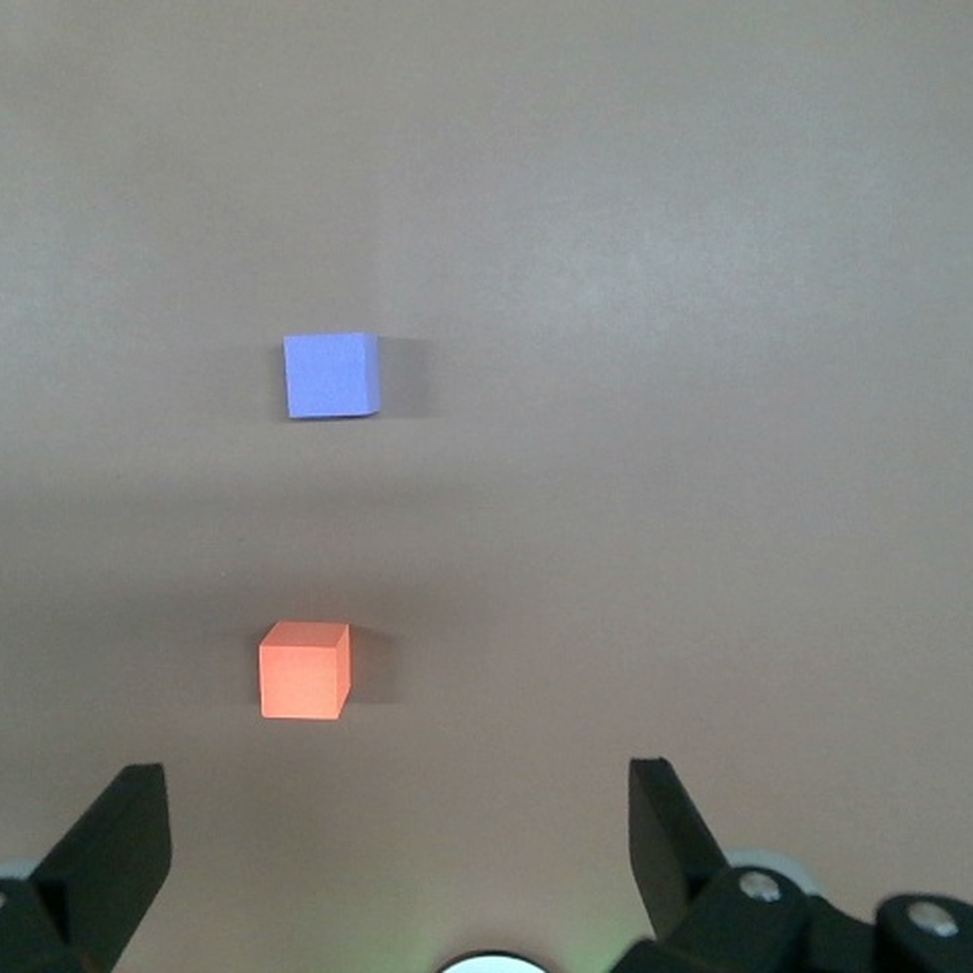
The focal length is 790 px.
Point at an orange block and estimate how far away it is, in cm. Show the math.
Location: (305, 653)
Opposite edges: (305, 623), (305, 718)
Apparent size = 718 − 623 = 95 px
True size ≈ 7.7 cm
Depth = focal length × true size ÷ apparent size = 790 × 7.7 ÷ 95 = 64.0 cm
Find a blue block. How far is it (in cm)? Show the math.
Location: (331, 369)
Opposite edges: (287, 377), (378, 373)
Apparent size = √((378 − 287)² + (377 − 373)²) = 91 px
True size ≈ 6.8 cm
Depth = focal length × true size ÷ apparent size = 790 × 6.8 ÷ 91 = 59.0 cm
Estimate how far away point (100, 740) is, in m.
0.71
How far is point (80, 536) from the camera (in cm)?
67.6
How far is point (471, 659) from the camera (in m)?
0.67
